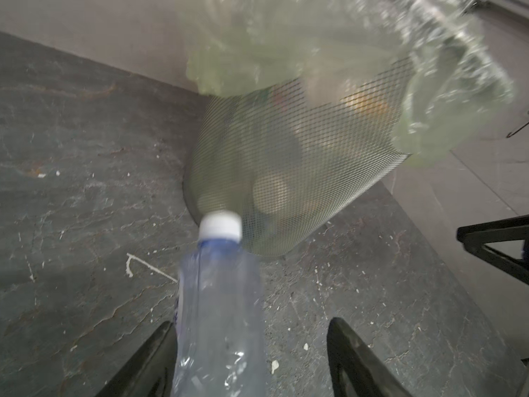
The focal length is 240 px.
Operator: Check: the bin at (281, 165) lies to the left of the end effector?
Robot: nope
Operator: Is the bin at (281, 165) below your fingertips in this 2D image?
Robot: nope
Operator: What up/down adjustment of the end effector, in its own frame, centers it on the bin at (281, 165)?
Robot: 12 millimeters up
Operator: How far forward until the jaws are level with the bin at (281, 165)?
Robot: 164 millimeters
